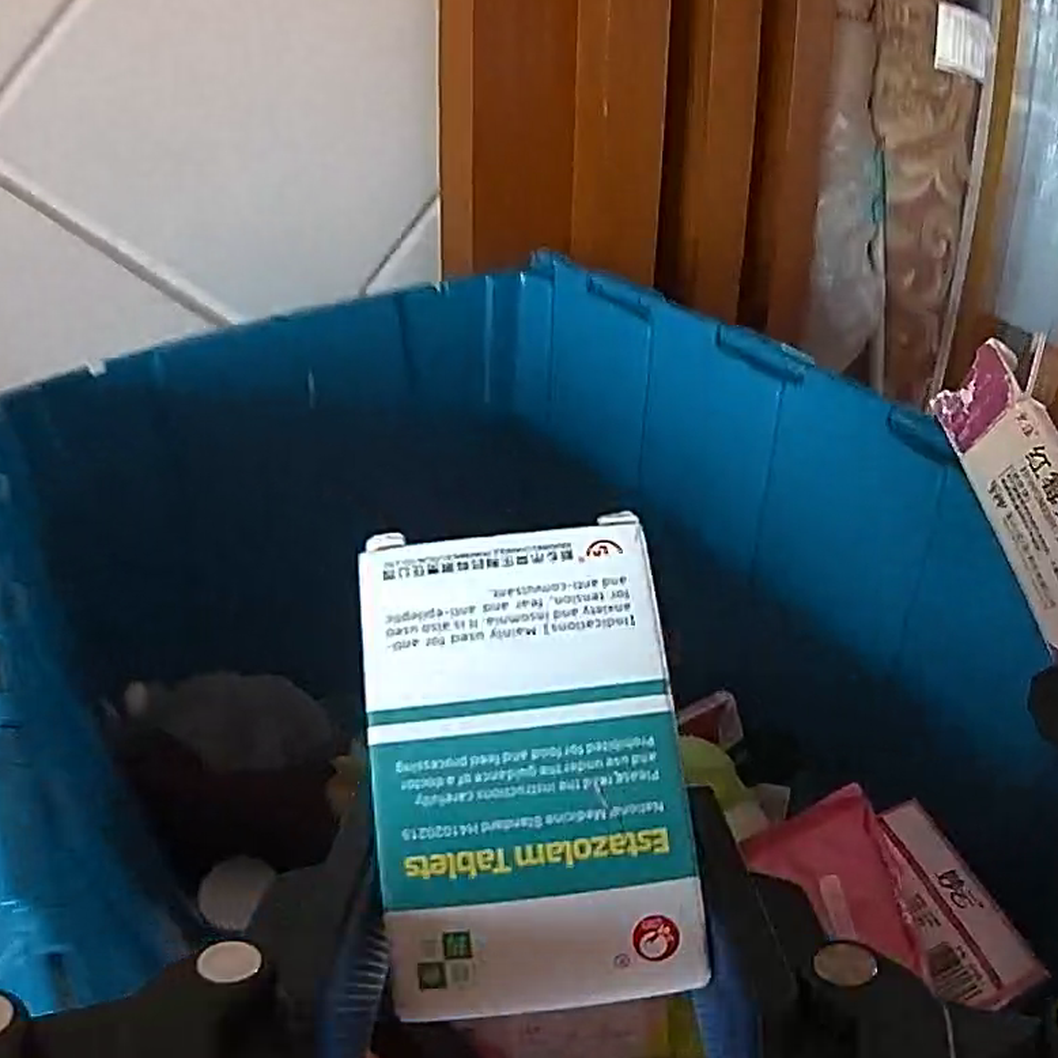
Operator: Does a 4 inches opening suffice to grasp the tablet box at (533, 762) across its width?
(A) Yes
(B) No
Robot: A
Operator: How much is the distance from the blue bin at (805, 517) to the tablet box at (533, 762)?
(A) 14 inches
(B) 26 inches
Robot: A
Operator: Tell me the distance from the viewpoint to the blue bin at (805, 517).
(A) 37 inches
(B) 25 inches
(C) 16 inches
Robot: C
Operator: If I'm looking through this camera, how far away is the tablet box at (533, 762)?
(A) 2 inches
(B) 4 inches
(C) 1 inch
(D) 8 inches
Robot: B
